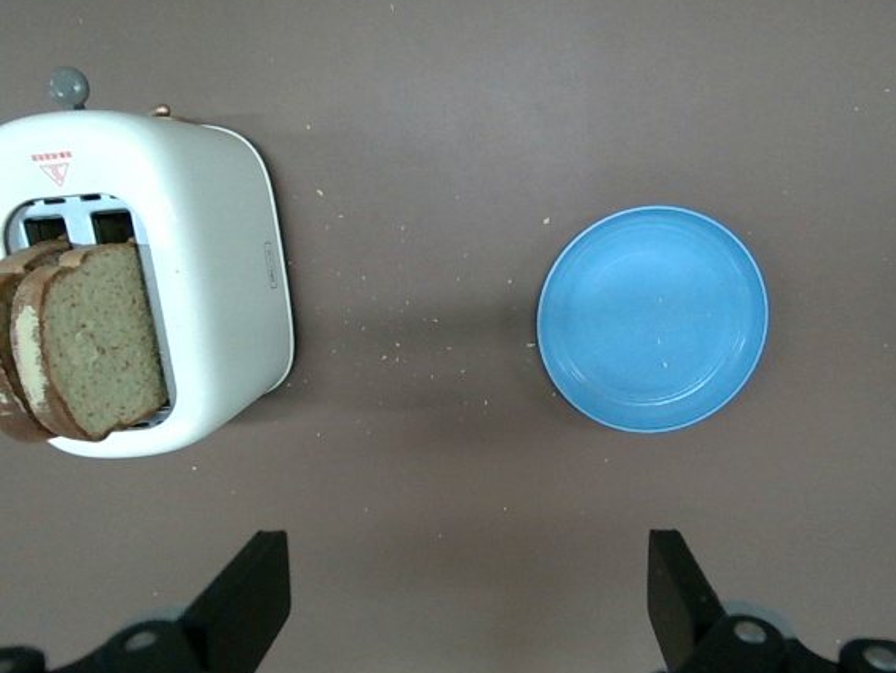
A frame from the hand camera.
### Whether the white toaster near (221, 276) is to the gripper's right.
nope

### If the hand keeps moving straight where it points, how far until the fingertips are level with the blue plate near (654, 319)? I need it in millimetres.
381 millimetres

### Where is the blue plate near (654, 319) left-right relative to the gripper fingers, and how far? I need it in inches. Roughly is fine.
5 inches right

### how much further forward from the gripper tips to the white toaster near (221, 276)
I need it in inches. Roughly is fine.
10 inches

